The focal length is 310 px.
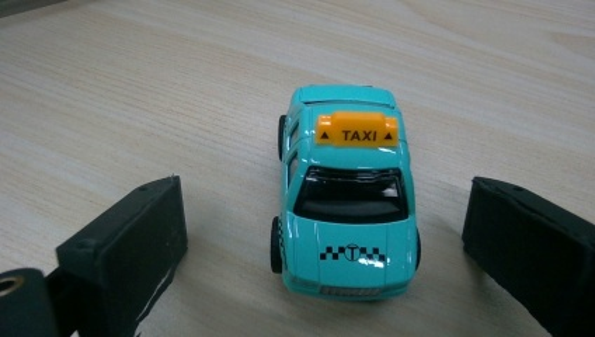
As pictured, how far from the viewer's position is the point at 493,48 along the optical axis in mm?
141

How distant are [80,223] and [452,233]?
12.4cm

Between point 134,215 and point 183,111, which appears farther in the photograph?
point 183,111

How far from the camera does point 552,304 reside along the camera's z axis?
0.061 metres

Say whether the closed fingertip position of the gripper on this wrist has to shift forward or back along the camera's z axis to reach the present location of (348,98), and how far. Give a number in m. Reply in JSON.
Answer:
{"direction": "back", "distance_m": 0.019}

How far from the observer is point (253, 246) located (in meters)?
0.098

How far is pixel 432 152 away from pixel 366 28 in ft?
0.235

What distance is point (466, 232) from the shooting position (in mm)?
92

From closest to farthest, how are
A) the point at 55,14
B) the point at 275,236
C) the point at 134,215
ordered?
1. the point at 134,215
2. the point at 275,236
3. the point at 55,14

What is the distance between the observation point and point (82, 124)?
12.1 cm

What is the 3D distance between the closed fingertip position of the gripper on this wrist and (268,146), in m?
0.025

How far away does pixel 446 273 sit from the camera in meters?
0.094

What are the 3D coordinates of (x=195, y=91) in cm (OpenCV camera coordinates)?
(-4.3, -3.2, 12.9)

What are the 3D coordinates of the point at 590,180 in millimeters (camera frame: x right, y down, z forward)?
(105, 4, 109)

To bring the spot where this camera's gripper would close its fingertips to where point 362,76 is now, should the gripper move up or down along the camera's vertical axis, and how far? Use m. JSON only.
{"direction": "up", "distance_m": 0.046}

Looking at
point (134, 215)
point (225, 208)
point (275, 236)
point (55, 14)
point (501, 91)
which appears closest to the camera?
point (134, 215)

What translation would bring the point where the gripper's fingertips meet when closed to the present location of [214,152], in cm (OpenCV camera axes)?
(-4.0, -1.3, 0.2)

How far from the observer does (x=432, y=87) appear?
12.9cm

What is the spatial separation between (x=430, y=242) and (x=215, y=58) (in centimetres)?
11.6

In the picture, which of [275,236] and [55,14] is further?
[55,14]

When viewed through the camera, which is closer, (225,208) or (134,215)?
(134,215)

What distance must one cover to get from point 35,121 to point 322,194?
4.84 inches

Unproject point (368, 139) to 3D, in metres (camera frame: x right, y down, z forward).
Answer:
(0.017, -0.007, 0.073)

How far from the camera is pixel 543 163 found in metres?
0.112

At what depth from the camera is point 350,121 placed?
0.072 metres

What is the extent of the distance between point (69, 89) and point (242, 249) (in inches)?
4.12

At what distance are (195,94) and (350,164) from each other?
83mm
